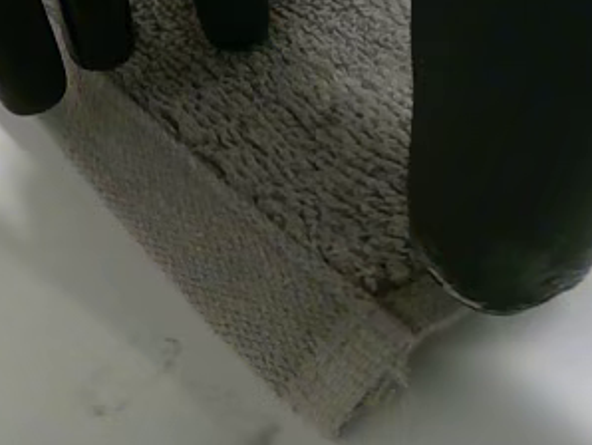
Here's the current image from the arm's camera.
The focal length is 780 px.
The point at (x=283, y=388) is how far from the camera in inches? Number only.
4.5

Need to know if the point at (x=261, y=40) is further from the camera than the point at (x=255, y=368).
yes

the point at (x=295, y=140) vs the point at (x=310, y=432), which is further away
point at (x=295, y=140)

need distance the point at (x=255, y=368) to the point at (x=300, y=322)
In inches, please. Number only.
0.4

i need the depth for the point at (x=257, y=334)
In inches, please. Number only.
4.8

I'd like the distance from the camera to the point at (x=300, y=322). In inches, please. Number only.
4.7

